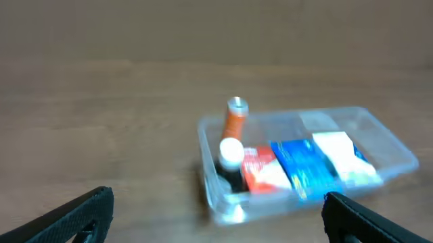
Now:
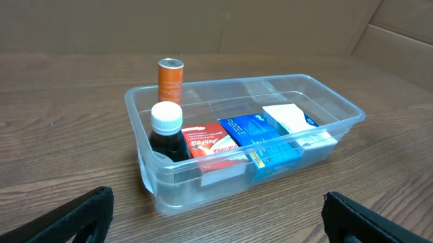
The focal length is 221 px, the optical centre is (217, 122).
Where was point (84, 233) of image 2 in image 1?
on the gripper
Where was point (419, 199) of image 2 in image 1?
out of view
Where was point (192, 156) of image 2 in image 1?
[245, 181]
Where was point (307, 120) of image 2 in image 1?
[355, 153]
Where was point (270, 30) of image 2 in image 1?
[332, 42]
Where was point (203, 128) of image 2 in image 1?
[255, 150]
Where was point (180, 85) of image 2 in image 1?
[243, 122]
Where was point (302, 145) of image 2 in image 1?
[345, 182]
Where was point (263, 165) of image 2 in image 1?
[305, 196]
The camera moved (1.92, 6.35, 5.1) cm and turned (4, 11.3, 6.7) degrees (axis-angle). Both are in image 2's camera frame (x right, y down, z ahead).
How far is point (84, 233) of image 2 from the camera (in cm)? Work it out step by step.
Same point in image 1: it moves with the camera, so can't triangulate
Depth ≈ 8.1 cm
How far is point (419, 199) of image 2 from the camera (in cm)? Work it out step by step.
Same point in image 1: out of view, so can't triangulate
Depth ≈ 34.5 cm
